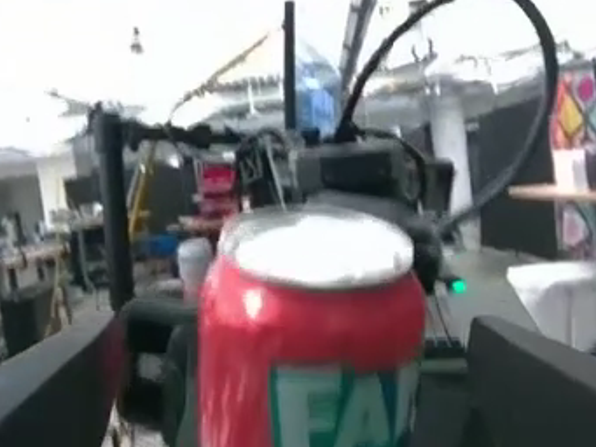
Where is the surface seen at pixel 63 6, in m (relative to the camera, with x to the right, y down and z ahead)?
(-1.538, -1.426, 3.594)

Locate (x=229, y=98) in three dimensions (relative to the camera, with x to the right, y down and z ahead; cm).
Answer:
(-58.4, -104.6, 474.2)

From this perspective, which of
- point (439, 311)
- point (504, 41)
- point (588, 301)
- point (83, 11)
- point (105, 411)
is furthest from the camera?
point (504, 41)

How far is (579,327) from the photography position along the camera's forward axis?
270.8 centimetres

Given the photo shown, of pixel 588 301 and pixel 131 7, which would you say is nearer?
pixel 588 301

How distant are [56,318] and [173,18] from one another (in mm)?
2517

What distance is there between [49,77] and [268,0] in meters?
1.874

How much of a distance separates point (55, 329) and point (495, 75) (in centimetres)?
420.4

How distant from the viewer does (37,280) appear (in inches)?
181.20

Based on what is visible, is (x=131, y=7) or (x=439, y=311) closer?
(x=439, y=311)

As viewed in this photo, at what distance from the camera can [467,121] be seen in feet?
16.829

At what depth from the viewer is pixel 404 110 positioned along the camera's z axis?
5109mm

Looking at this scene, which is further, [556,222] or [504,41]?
[504,41]

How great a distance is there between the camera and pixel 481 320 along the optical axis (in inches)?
4.24

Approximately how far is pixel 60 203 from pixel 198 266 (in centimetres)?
464.1

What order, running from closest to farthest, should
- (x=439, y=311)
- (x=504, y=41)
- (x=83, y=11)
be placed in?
(x=439, y=311) → (x=83, y=11) → (x=504, y=41)

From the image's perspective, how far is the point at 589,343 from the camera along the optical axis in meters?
2.718

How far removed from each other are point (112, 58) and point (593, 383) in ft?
15.435

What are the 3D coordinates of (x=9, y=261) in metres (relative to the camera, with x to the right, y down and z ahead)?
(-2.273, 0.295, 4.237)

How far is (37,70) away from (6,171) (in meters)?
1.173

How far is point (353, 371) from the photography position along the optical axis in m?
0.106

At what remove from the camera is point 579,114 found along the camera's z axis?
3.995m

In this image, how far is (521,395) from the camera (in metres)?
0.092
